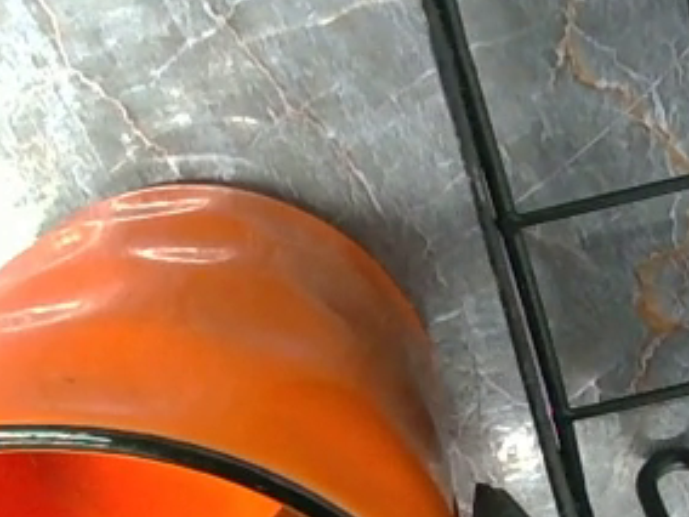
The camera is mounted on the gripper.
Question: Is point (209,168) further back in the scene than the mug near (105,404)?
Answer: yes

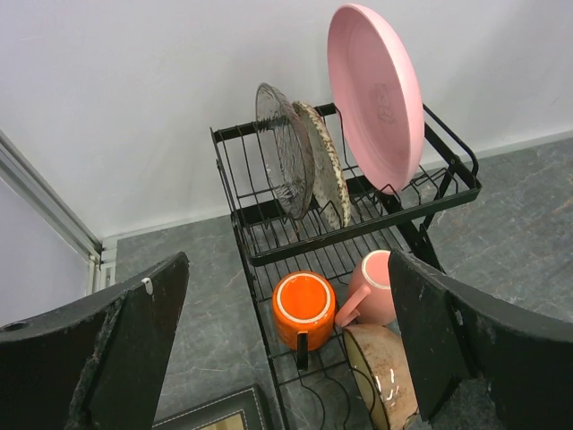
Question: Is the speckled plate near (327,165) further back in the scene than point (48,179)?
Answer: no

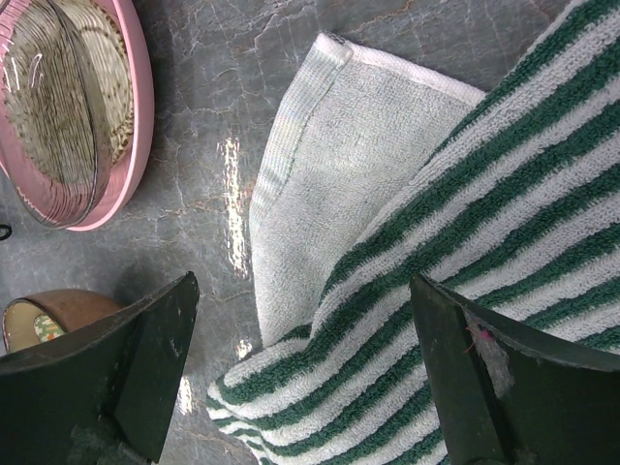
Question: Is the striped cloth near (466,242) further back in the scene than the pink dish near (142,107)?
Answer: no

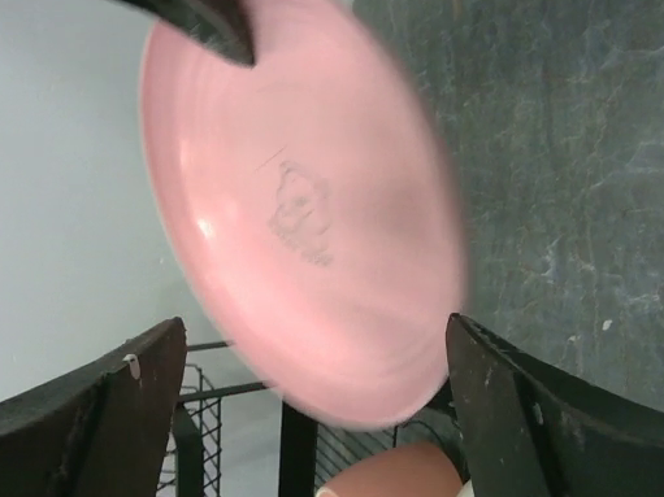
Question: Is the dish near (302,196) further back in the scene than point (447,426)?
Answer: no

